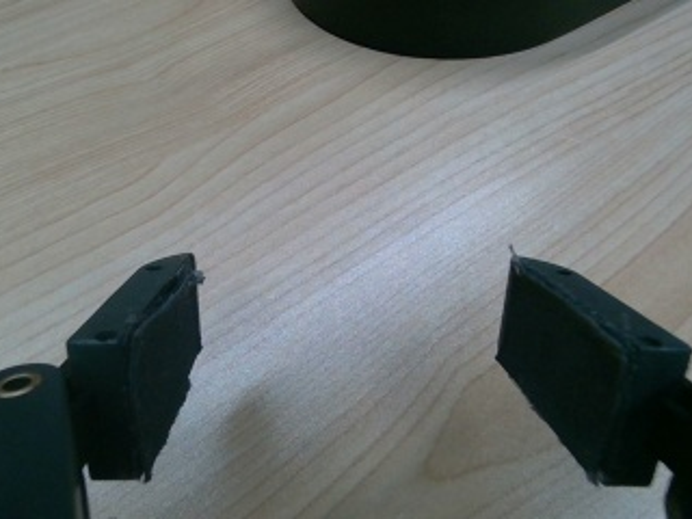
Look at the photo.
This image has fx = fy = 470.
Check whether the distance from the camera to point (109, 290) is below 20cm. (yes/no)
Yes.
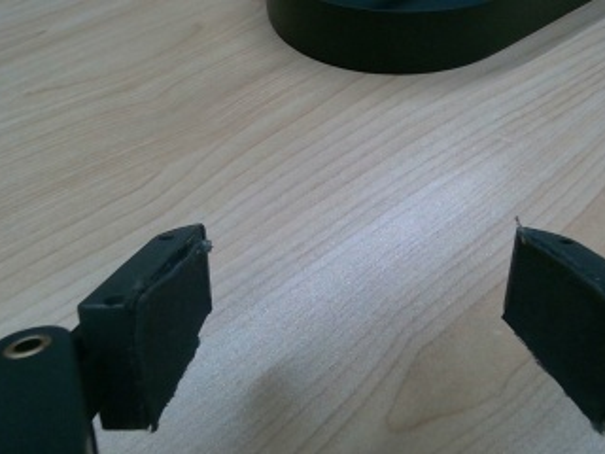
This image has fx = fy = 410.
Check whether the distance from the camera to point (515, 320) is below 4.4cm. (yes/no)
No.
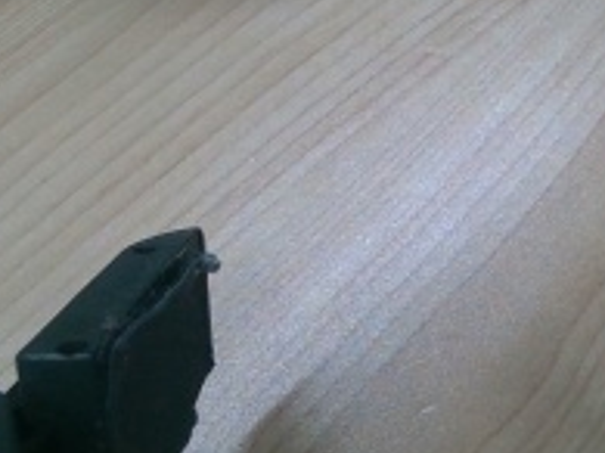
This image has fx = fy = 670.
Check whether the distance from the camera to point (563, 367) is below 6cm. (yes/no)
No.
